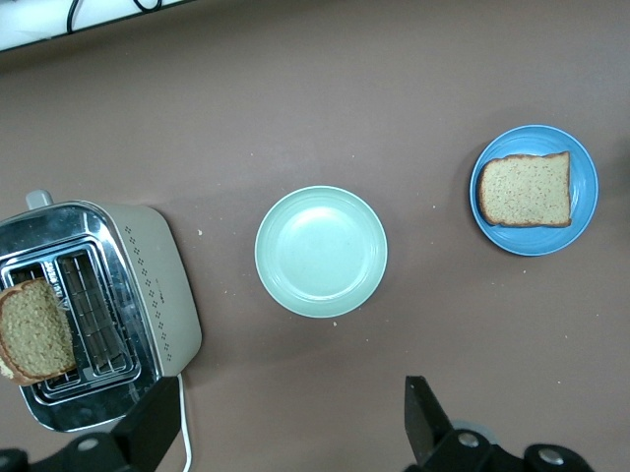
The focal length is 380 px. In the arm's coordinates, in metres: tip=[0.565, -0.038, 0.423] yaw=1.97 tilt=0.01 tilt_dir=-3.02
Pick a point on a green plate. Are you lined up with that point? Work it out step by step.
Green plate: pixel (320, 251)
Spot straight below the gripper: (311, 259)
Error right in the image ≈ 0.015 m
Error up in the image ≈ 0.013 m
Image right, in the arm's axes = (cos(yaw), sin(yaw)) = (cos(1.97), sin(1.97)) = (-0.389, 0.921)
Image up, in the arm's axes = (-sin(yaw), cos(yaw)) = (-0.921, -0.389)
Move = error right · image right + error up · image up = 0.015 · (-0.389, 0.921) + 0.013 · (-0.921, -0.389) = (-0.018, 0.009) m
Target = tip + move = (0.565, -0.038) + (-0.018, 0.009) = (0.547, -0.029) m
Length of the move = √((-0.018)² + 0.009²) = 0.02012 m
Lined up (within 0.02 m)? 0.02012 ≥ 0.02, so no
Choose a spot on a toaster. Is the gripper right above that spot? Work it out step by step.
Toaster: pixel (108, 258)
Spot straight below the gripper: (311, 259)
Error right in the image ≈ -0.215 m
Error up in the image ≈ 0.028 m
Image right, in the arm's axes = (cos(yaw), sin(yaw)) = (cos(1.97), sin(1.97)) = (-0.389, 0.921)
Image up, in the arm's axes = (-sin(yaw), cos(yaw)) = (-0.921, -0.389)
Move = error right · image right + error up · image up = -0.215 · (-0.389, 0.921) + 0.028 · (-0.921, -0.389) = (0.058, -0.209) m
Target = tip + move = (0.565, -0.038) + (0.058, -0.209) = (0.623, -0.247) m
Length of the move = √(0.058² + (-0.209)²) = 0.217 m
Lined up (within 0.02 m)? 0.217 ≥ 0.02, so no
